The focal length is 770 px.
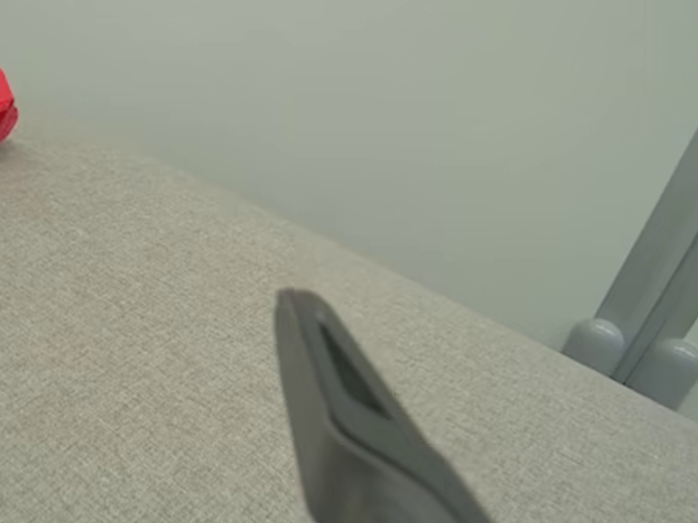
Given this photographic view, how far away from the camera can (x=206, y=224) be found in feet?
1.388

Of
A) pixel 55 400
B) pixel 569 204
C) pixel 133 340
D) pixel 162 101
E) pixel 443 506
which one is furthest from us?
pixel 162 101

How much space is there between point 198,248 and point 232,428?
13.4cm

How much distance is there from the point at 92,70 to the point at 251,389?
63.7cm

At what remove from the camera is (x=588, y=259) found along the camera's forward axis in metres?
0.702

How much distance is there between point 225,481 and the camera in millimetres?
266

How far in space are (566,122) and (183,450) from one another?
0.486 m

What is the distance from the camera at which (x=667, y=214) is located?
670 mm

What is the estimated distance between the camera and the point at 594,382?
1.381 feet

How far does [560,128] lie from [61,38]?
1.727 ft

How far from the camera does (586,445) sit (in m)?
0.355

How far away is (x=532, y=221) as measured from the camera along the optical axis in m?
0.708

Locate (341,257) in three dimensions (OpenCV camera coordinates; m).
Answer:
(-0.004, -0.002, 0.443)

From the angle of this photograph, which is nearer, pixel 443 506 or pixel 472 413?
pixel 443 506

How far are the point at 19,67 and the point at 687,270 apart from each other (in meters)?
0.710

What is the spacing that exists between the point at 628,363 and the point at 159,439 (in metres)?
0.537

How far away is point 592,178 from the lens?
0.678m

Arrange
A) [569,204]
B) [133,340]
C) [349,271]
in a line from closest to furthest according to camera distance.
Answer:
1. [133,340]
2. [349,271]
3. [569,204]

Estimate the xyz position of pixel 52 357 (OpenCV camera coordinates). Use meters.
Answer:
(-0.114, 0.039, 0.289)

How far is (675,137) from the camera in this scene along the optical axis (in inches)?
25.45

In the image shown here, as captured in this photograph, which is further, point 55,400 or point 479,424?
point 479,424

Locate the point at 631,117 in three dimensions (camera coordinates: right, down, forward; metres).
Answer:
(0.197, -0.106, 0.652)

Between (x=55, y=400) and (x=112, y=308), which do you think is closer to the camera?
(x=55, y=400)
